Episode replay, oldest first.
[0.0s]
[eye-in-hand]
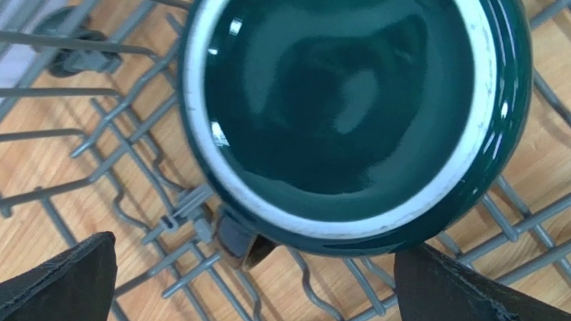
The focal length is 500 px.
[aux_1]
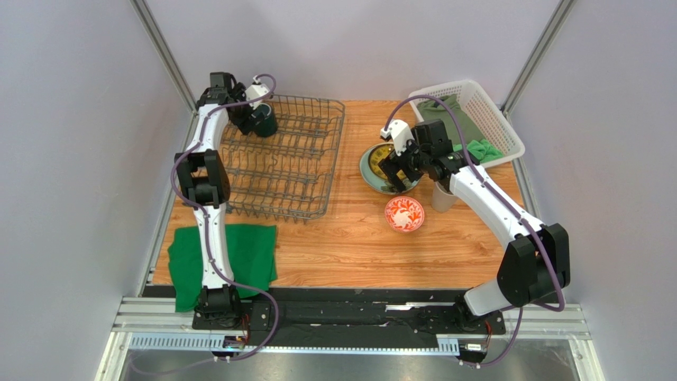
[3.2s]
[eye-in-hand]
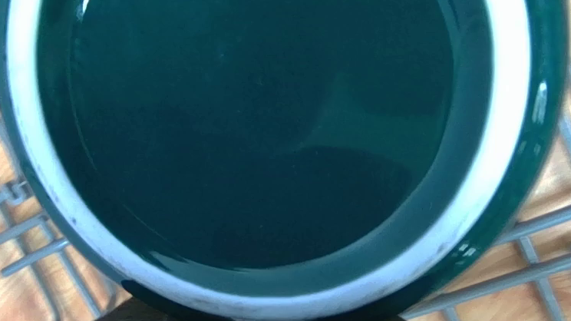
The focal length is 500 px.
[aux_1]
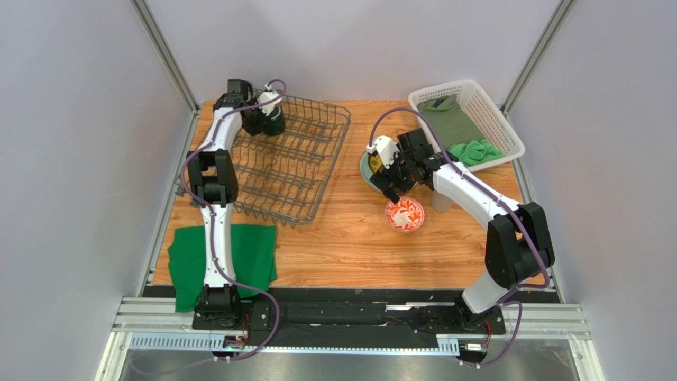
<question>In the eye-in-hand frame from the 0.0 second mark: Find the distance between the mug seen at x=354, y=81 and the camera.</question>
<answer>0.114 meters</answer>
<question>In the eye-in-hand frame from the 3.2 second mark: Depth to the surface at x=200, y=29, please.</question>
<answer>0.091 meters</answer>
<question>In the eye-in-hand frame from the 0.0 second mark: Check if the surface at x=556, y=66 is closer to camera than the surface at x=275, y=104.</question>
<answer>no</answer>
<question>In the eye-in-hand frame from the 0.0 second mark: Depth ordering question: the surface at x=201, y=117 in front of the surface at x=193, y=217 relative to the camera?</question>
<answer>yes</answer>
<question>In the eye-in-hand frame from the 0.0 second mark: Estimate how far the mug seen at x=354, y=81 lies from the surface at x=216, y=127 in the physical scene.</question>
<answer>0.035 meters</answer>
